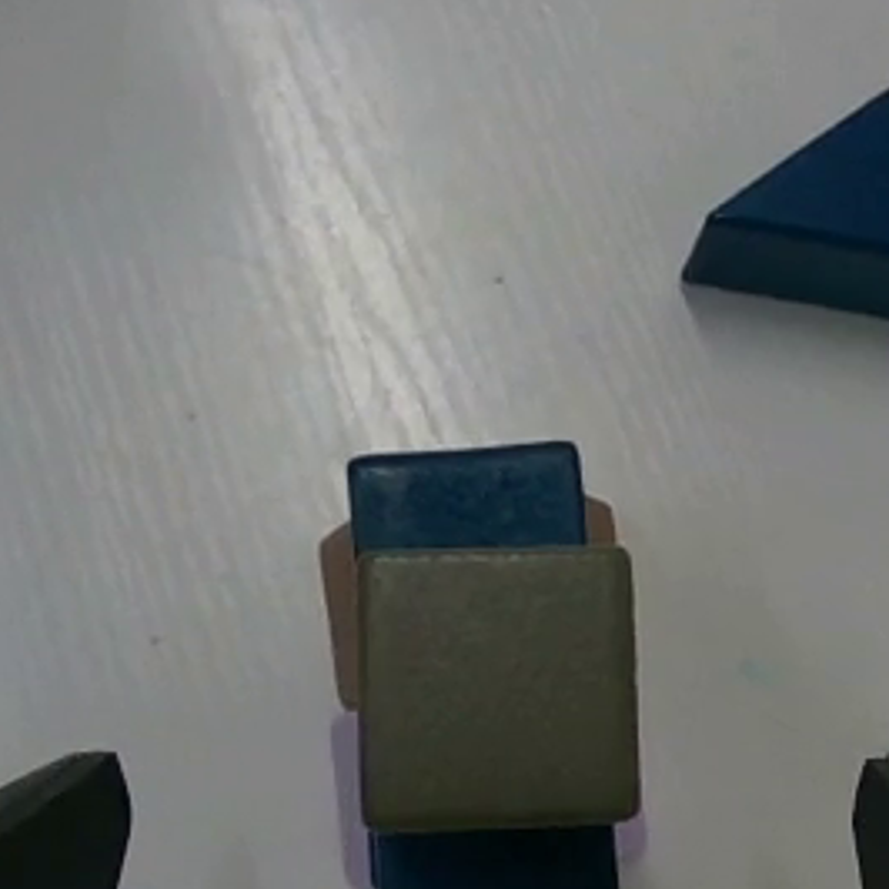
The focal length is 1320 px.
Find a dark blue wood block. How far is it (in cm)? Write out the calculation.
Location: (432, 873)
Edge pixels: (380, 879), (617, 867)
Span in pixels = sqrt((617 - 380)**2 + (879 - 867)**2) = 237 px
True span ~ 2.9 cm
Distance from the camera = focal length * true span / span in pixels = 1320 * 2.9 / 237 = 16.2 cm
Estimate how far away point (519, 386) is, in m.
0.238
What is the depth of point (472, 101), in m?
0.243
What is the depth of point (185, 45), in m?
0.242
